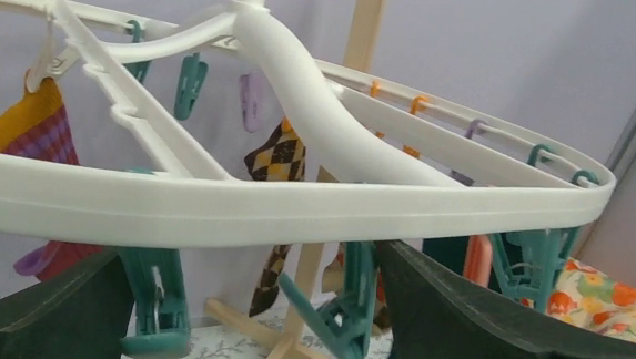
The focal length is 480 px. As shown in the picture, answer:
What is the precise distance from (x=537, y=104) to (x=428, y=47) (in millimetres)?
230

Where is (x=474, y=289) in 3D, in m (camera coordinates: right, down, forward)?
(0.033, 0.023, 0.104)

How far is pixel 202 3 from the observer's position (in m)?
0.487

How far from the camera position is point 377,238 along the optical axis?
13.7cm

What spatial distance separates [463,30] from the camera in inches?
24.87

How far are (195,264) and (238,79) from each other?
268mm

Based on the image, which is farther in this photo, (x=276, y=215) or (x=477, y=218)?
(x=477, y=218)

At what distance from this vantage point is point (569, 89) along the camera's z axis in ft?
2.486

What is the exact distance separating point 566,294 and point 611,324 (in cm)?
7.3

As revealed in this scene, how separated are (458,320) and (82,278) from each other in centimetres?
7.9

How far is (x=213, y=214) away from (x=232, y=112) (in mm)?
475

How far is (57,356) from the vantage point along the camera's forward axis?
85mm

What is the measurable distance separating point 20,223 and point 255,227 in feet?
0.167

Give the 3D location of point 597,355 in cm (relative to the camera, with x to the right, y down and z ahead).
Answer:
(3.5, 2.2, 6.4)

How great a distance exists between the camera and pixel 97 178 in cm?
9.6

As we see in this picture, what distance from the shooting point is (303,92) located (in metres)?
0.206

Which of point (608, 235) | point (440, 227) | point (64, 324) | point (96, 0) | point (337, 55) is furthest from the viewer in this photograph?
point (608, 235)

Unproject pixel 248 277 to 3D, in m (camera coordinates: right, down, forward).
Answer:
(-0.104, 0.145, 0.694)

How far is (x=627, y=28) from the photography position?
74.1cm

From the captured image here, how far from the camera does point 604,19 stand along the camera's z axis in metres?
0.716

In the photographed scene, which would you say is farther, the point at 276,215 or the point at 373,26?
the point at 373,26

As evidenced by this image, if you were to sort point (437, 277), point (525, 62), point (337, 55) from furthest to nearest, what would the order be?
point (525, 62)
point (337, 55)
point (437, 277)

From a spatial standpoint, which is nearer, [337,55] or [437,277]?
[437,277]
